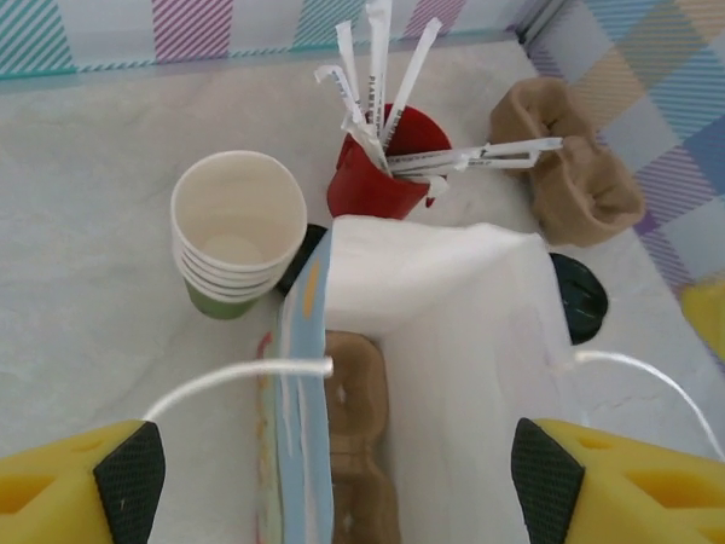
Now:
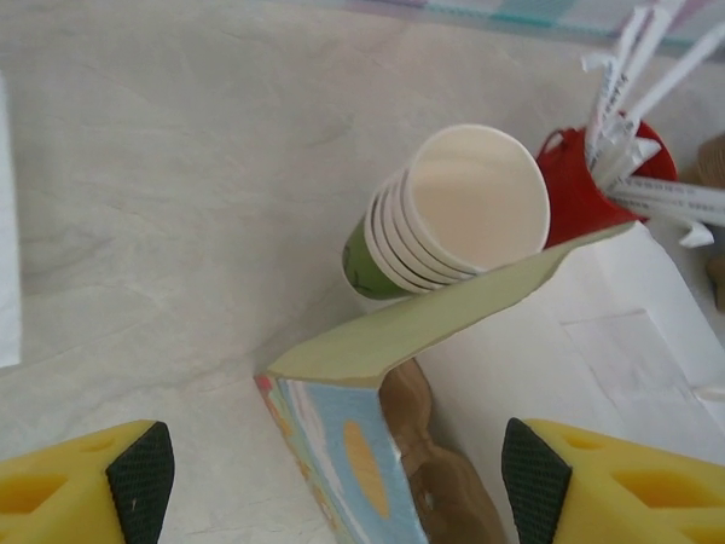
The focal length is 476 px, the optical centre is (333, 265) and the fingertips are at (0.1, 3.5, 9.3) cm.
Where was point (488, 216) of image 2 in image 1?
[271, 221]
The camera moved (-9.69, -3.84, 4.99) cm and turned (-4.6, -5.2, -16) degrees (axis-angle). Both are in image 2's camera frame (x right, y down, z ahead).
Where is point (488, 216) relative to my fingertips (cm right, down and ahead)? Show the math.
In image 1: (271, 221)
Lens distortion: small
Without the rotation = (271, 221) rotated by (4.6, 5.2, 16) degrees = (333, 173)
Shift in x = 333 − 488 = -155 px
Pixels from centre = 333 − 333 = 0 px
Depth = (focal length × move right − pixels from centre × move ahead) ÷ shift = (476 × (-9.69) − 0 × 4.99) ÷ (-155) = (-4612.44 − 0) ÷ (-155) = -4612.44 ÷ (-155) = 29.8 cm
Right of the camera = (x − centre x) × depth ÷ focal length = (488 − 333) × 29.8 ÷ 476 = 9.7 cm
Down from the camera = (y − centre y) × depth ÷ focal length = (216 − 265) × 29.8 ÷ 476 = -3.1 cm
From the fingertips = (right, down, depth) − fingertips = (9.7, -3.1, 29.8) − (0.1, 3.5, 9.3) = (9.6, -6.6, 20.5) cm
Between the fingers? no
